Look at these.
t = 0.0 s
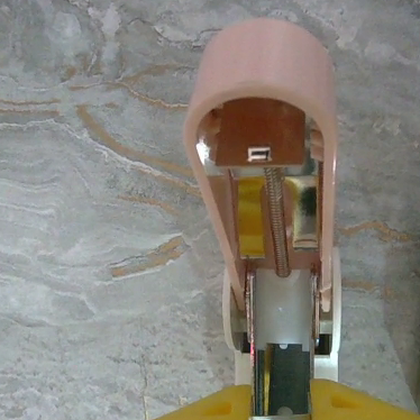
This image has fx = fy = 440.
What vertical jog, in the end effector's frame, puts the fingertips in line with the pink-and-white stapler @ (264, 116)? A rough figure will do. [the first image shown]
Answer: 62 millimeters up
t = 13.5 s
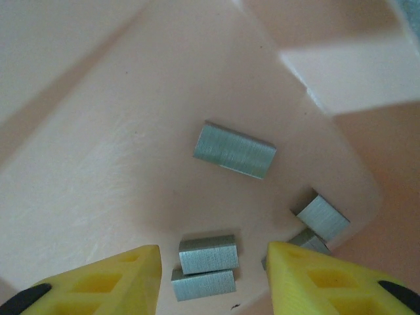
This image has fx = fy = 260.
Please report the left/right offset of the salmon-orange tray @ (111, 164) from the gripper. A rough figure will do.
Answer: 38 millimeters left
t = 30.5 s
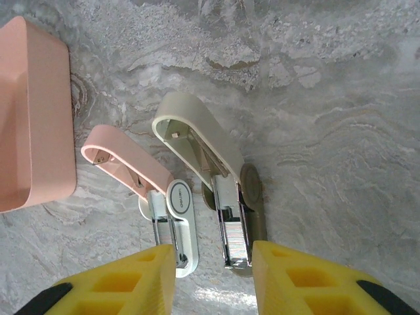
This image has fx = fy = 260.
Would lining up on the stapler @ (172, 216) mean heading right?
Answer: No
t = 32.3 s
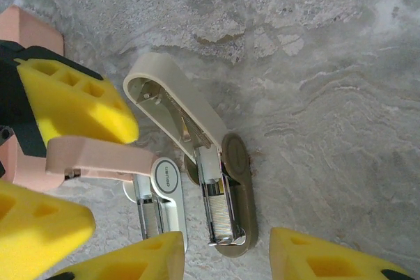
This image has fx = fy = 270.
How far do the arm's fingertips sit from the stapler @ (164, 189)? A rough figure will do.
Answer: About 81 millimeters
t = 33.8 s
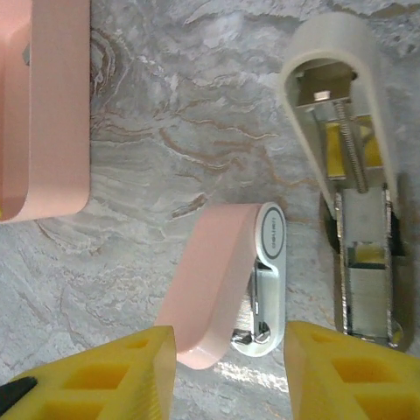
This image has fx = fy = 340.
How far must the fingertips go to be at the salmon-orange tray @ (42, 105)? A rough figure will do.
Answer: About 174 millimeters
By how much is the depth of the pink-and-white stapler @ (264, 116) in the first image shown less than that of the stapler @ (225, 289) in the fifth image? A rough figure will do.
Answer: 55 millimeters
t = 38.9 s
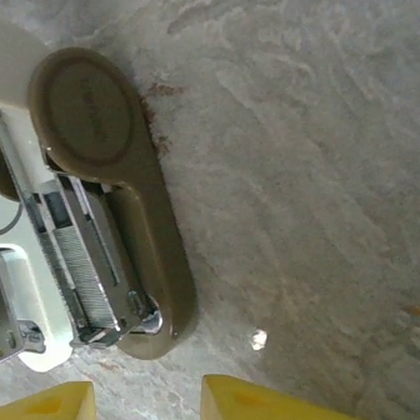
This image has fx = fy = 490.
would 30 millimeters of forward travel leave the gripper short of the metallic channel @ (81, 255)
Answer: No
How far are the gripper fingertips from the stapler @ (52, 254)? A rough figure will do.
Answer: About 36 millimeters
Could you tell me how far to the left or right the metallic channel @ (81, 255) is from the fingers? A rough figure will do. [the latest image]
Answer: 14 millimeters left
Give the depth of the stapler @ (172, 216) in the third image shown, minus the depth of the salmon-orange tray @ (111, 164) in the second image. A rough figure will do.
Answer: 71 millimeters
